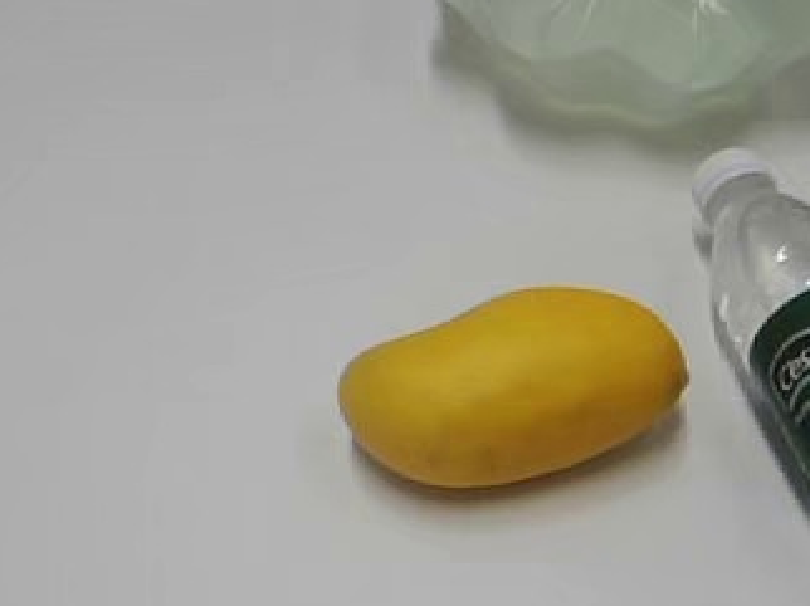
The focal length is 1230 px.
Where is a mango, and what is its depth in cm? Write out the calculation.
Location: (514, 383)
Edges: (363, 452), (668, 329)
Span in the image = √((668 - 363)² + (452 - 329)²) = 329 px
True span ≈ 11.3 cm
Depth = focal length · true span / span in the image = 1230 · 11.3 / 329 = 42.2 cm
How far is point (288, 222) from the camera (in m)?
0.525
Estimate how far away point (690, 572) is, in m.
0.412
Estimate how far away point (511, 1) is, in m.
0.616
